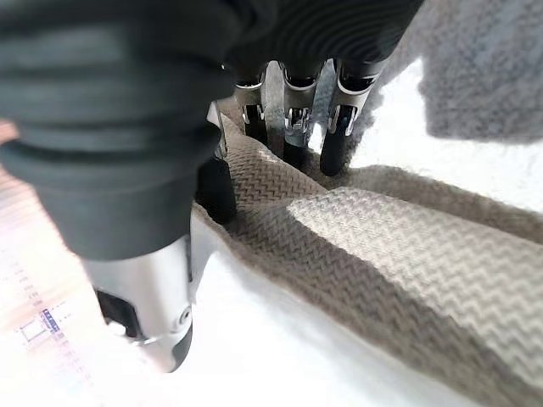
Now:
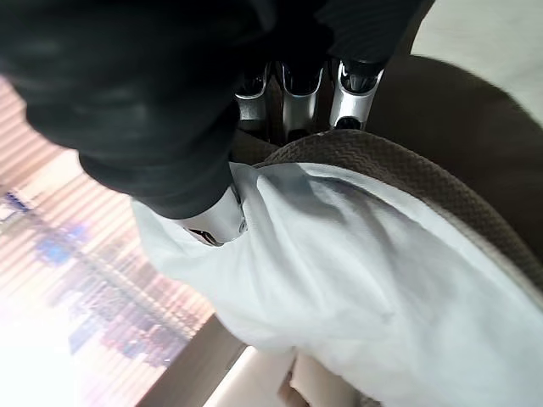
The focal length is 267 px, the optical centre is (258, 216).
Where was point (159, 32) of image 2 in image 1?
on the gripper
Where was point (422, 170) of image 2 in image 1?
moved
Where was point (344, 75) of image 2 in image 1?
on the gripper
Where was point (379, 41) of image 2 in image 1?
on the gripper
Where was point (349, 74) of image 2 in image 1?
on the gripper
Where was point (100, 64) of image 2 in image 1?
on the gripper
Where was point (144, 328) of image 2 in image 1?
out of view
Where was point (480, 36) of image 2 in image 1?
out of view
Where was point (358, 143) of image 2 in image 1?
moved
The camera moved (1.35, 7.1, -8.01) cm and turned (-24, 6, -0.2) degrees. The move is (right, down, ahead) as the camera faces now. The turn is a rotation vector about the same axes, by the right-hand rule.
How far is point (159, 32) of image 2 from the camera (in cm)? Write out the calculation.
Match in image 1: it moves with the camera, so can't triangulate
Depth by eye ≈ 4.7 cm
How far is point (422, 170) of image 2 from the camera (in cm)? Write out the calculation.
Match in image 1: it moved, so can't triangulate
Depth by eye ≈ 10.0 cm
